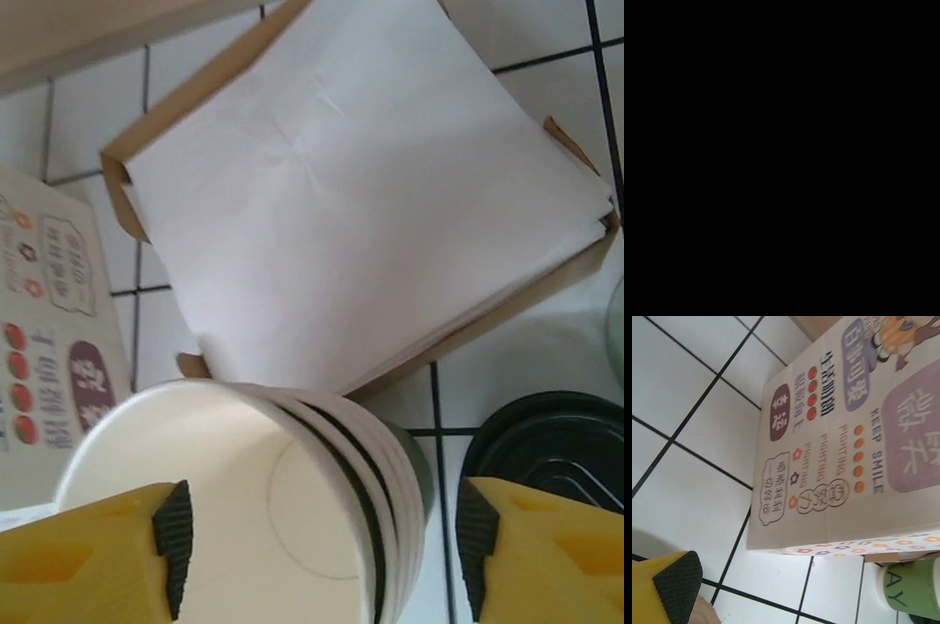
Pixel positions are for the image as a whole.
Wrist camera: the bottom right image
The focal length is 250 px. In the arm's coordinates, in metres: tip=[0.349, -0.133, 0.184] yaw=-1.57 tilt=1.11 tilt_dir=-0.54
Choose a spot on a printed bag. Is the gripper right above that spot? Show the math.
Printed bag: pixel (886, 438)
Going straight down, the gripper lands at: (670, 572)
Error right in the picture ≈ 0.061 m
Error up in the picture ≈ 0.080 m
Picture right, in the arm's axes = (cos(yaw), sin(yaw)) = (cos(-1.57), sin(-1.57)) = (0.001, -1.000)
Picture up, in the arm's axes = (-sin(yaw), cos(yaw)) = (1.000, 0.001)
Move = error right * picture right + error up * picture up = 0.061 * (0.001, -1.000) + 0.080 * (1.000, 0.001) = (0.080, -0.061) m
New position = tip + move = (0.349, -0.133) + (0.080, -0.061) = (0.429, -0.194) m
Length of the move = sqrt(0.080^2 + (-0.061)^2) = 0.101 m
Lined up (within 0.02 m)? 0.101 >= 0.02, so no
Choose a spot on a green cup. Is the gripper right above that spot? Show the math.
Green cup: pixel (916, 593)
Going straight down, the gripper lands at: (670, 572)
Error right in the picture ≈ 0.287 m
Error up in the picture ≈ -0.020 m
Picture right, in the arm's axes = (cos(yaw), sin(yaw)) = (cos(-1.57), sin(-1.57)) = (0.001, -1.000)
Picture up, in the arm's axes = (-sin(yaw), cos(yaw)) = (1.000, 0.001)
Move = error right * picture right + error up * picture up = 0.287 * (0.001, -1.000) + (-0.020) * (1.000, 0.001) = (-0.020, -0.287) m
New position = tip + move = (0.349, -0.133) + (-0.020, -0.287) = (0.329, -0.420) m
Length of the move = sqrt((-0.020)^2 + (-0.287)^2) = 0.288 m
Lined up (within 0.02 m)? 0.288 >= 0.02, so no
